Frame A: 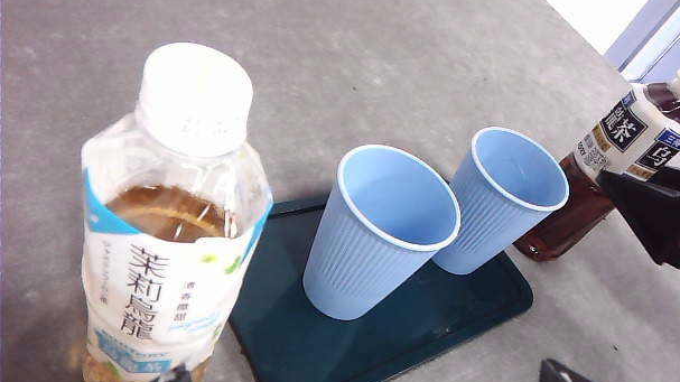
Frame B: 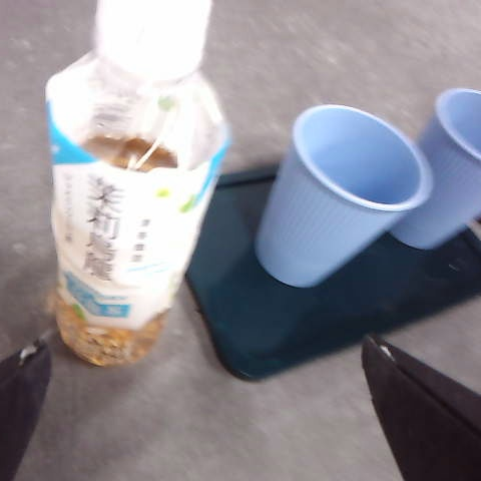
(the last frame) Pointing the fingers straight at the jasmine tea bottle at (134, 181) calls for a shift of 24 mm left and 39 mm up.
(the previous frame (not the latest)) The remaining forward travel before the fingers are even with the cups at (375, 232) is 165 mm.
